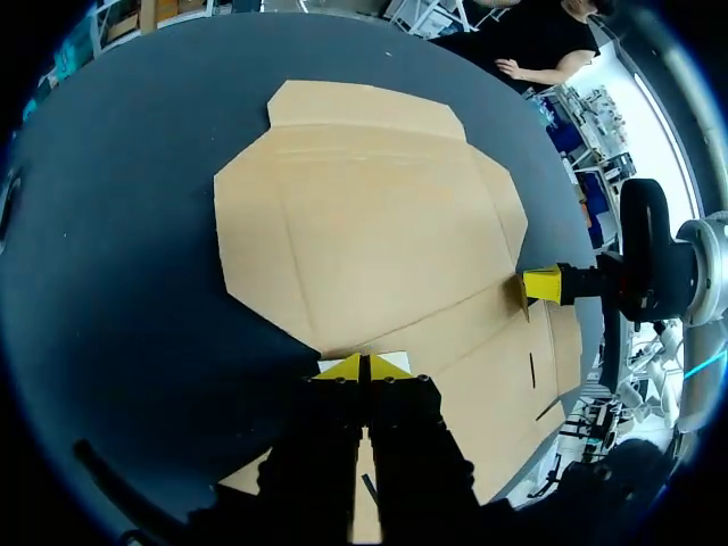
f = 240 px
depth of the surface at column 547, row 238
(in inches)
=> Roughly 9.7 in.
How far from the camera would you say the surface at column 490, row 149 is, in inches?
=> Roughly 8.9 in.
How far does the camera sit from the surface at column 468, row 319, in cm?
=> Roughly 15.7 cm.
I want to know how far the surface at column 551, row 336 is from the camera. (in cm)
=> Roughly 20.5 cm.
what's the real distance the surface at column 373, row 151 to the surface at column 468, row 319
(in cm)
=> Roughly 13.4 cm.
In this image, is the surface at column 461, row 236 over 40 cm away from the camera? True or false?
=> False.
